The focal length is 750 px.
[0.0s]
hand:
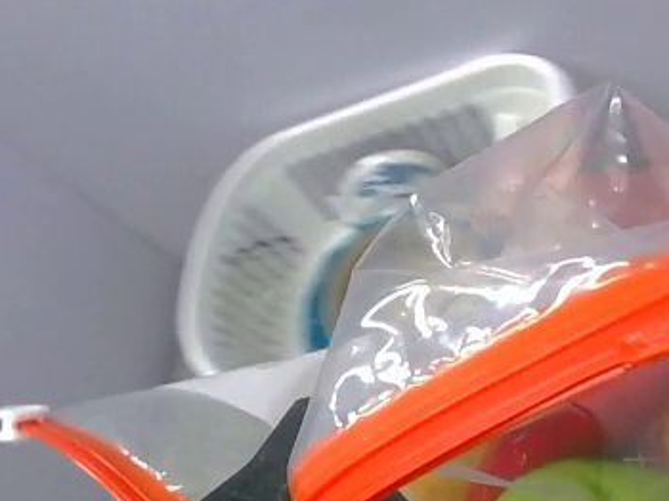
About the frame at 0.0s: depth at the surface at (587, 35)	64 cm
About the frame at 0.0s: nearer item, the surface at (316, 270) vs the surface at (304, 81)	the surface at (304, 81)
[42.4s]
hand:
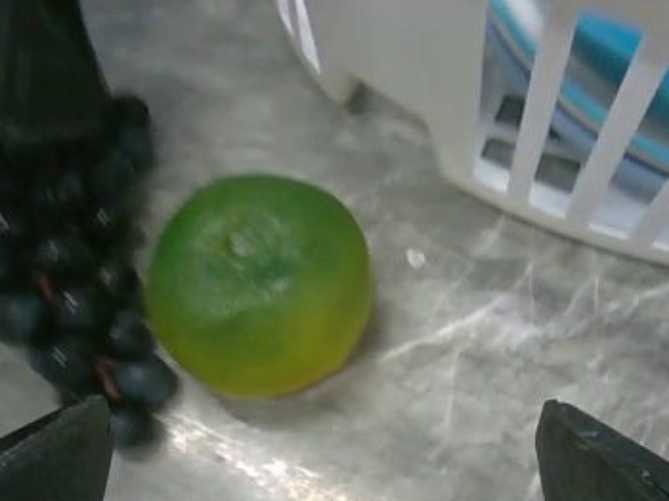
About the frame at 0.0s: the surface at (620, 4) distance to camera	61 cm
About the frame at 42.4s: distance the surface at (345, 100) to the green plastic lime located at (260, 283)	12 cm
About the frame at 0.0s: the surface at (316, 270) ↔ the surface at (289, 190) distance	10 cm
